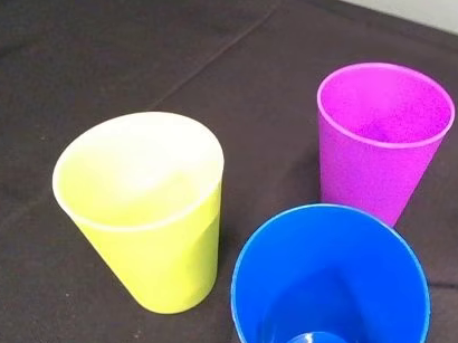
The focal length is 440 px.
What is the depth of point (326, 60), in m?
0.38
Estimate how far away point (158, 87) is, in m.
0.34
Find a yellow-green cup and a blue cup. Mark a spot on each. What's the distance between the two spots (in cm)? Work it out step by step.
Yellow-green cup: pixel (139, 179), depth ~ 20.2 cm
Blue cup: pixel (330, 291), depth ~ 18.1 cm
Offset in the image plane ~ 9.8 cm
Depth offset = 20.2 - 18.1 = 2.1 cm
Total distance = sqrt(offset in the image plane**2 + depth offset**2) = sqrt(9.8**2 + 2.1**2) = 10.0 cm
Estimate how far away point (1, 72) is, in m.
0.35
